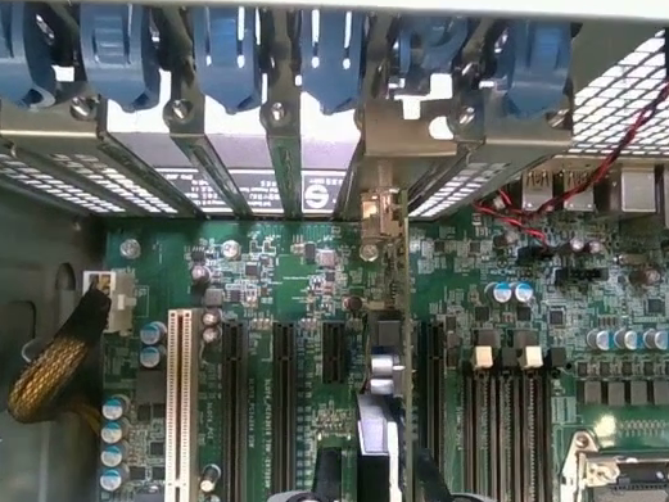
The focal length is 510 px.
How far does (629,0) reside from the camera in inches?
2.76

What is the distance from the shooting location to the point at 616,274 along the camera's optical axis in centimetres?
22.4

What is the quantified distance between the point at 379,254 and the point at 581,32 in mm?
135

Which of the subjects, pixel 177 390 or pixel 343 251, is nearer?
pixel 177 390

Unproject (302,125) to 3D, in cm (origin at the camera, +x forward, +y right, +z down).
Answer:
(11.0, -0.7, -2.7)

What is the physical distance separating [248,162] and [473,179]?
0.062m

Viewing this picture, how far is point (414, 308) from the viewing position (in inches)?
8.50

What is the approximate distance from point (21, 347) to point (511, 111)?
16.1cm

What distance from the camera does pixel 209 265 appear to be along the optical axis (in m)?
0.213

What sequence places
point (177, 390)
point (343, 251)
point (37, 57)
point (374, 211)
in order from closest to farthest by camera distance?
point (37, 57), point (374, 211), point (177, 390), point (343, 251)

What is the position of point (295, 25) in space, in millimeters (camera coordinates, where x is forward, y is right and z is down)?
(96, -7, -42)

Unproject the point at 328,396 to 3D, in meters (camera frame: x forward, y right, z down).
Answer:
(0.210, -0.003, 0.061)

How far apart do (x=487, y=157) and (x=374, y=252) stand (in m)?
0.101

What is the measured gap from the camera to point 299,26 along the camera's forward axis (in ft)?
0.313

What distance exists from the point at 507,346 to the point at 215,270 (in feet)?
0.426

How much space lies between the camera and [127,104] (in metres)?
0.100

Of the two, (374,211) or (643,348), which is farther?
(643,348)

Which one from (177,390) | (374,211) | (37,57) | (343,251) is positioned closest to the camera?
(37,57)

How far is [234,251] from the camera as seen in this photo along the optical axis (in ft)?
0.705

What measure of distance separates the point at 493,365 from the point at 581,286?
2.25 inches

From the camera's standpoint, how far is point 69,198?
0.560 feet

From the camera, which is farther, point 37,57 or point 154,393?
point 154,393

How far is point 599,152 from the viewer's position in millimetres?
188
